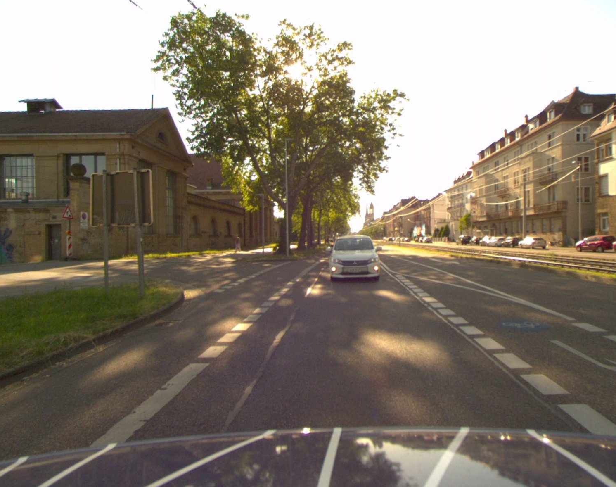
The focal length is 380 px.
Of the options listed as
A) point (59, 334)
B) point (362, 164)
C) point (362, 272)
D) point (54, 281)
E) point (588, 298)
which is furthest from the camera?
point (362, 164)

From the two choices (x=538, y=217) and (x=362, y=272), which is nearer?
(x=362, y=272)

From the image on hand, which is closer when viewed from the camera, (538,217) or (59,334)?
(59,334)

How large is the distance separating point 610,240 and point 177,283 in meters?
34.7

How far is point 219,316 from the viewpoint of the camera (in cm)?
828

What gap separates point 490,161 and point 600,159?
2985cm

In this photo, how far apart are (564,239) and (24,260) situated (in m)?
51.1

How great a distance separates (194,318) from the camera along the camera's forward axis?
8206 mm

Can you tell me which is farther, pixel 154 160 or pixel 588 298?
pixel 154 160

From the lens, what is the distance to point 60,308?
818 centimetres

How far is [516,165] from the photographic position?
55147mm

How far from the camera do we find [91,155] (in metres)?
26.0

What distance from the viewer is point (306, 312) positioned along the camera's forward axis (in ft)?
27.1

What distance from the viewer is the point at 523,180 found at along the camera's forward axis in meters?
51.4

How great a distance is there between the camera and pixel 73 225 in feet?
69.4

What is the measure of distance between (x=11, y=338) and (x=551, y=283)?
12470mm

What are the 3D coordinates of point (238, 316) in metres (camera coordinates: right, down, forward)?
(-1.42, 1.55, 8.13)

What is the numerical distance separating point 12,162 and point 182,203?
1373cm

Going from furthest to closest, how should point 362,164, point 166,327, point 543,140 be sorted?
1. point 543,140
2. point 362,164
3. point 166,327

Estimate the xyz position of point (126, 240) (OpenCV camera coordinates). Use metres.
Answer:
(-11.55, -0.19, 25.32)

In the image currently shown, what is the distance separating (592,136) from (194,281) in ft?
141

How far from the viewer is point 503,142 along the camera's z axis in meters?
61.7

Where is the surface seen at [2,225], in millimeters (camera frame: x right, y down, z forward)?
(-16298, -962, 21767)
